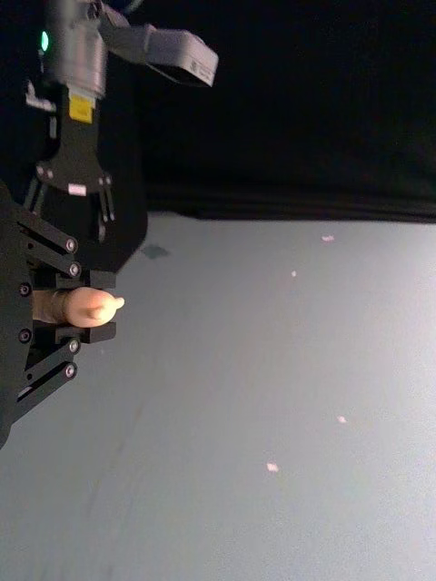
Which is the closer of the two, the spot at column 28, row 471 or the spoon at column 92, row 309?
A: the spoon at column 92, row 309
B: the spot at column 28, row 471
A: the spoon at column 92, row 309
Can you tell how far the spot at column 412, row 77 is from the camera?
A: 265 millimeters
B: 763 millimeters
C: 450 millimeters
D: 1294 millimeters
B: 763 millimeters
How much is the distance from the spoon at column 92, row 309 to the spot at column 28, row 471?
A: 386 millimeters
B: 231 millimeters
A: 386 millimeters
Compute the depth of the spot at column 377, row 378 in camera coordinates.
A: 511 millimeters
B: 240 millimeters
A: 511 millimeters
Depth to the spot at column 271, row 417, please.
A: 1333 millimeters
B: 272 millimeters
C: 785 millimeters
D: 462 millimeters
D: 462 millimeters
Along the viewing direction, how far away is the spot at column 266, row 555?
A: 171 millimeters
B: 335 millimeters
B: 335 millimeters
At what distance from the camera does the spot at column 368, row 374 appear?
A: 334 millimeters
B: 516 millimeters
B: 516 millimeters
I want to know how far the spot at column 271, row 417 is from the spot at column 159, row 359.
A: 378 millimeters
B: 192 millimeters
B: 192 millimeters
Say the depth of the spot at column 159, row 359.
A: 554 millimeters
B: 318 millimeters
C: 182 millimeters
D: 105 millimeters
A: 554 millimeters
